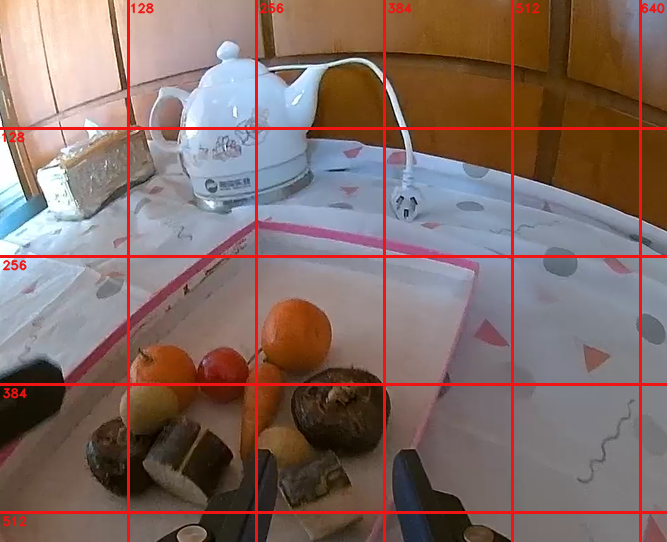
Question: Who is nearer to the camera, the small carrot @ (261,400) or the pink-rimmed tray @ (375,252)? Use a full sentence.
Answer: When the small carrot @ (261,400) and the pink-rimmed tray @ (375,252) are compared by distance to the camera, the closer is the small carrot.

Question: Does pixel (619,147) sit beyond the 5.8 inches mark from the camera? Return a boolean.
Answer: true

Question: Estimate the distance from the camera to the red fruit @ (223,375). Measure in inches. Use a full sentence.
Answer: Seen from the camera, the red fruit @ (223,375) lies at a depth of 7.6 inches.

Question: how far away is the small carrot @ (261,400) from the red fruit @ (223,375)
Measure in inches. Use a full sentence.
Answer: The distance separating the red fruit @ (223,375) and the small carrot @ (261,400) is roughly 1.0 inches.

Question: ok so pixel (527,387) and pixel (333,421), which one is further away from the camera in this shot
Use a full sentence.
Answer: Checking pixel (527,387) against pixel (333,421), the farther from the camera turns out to be pixel (527,387).

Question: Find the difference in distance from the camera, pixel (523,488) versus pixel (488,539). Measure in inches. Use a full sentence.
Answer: Pixel (523,488) is more remote from the camera than pixel (488,539) by 3.5 inches.

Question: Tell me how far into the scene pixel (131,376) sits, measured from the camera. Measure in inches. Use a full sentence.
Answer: Along the camera's viewing axis, pixel (131,376) is 7.3 inches out.

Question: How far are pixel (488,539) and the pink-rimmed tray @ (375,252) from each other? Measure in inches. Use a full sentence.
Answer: distance from pixel (488,539) to the pink-rimmed tray @ (375,252) is roughly 9.3 inches

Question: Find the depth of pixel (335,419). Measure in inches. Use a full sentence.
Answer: Pixel (335,419) sits 6.4 inches from the camera.

